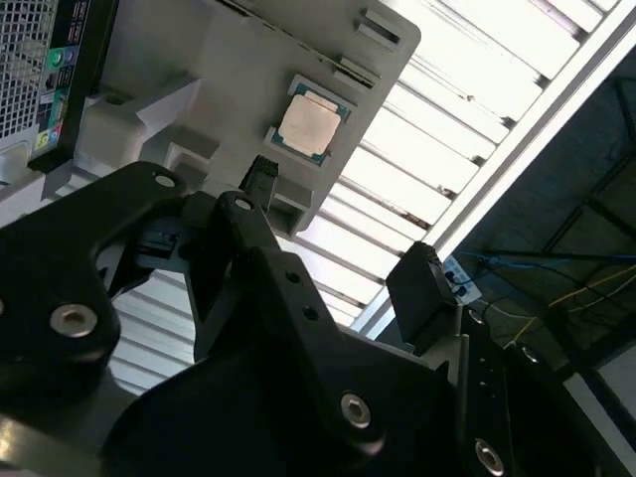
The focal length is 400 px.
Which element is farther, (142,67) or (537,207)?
(537,207)

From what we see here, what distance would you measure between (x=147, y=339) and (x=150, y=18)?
356mm

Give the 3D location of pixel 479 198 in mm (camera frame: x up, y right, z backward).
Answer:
(36, 155, -375)

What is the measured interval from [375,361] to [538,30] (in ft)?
1.080

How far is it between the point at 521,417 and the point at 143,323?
0.455m

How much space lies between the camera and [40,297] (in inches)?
2.38

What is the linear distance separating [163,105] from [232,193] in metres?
0.182

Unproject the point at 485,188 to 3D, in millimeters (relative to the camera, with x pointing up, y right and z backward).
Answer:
(45, 159, -369)

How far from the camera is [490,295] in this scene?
1.406 meters

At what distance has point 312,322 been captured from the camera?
7.7 centimetres

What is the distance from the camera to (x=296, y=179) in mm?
365

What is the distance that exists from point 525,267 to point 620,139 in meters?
0.471

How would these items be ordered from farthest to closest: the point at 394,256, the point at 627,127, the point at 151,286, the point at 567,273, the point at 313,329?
1. the point at 567,273
2. the point at 627,127
3. the point at 151,286
4. the point at 394,256
5. the point at 313,329

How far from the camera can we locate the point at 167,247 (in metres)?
0.102

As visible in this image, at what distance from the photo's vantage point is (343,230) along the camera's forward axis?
399mm

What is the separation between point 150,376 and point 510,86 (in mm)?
526

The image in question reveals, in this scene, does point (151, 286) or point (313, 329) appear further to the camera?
point (151, 286)

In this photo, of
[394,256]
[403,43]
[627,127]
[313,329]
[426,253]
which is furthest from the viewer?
[627,127]

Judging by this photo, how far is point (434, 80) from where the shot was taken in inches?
12.80

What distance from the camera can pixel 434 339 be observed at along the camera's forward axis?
120 millimetres

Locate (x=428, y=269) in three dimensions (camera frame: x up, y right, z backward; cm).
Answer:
(-1.2, 4.0, -14.0)

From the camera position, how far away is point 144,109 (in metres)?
0.229

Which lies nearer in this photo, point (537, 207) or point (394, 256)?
point (394, 256)
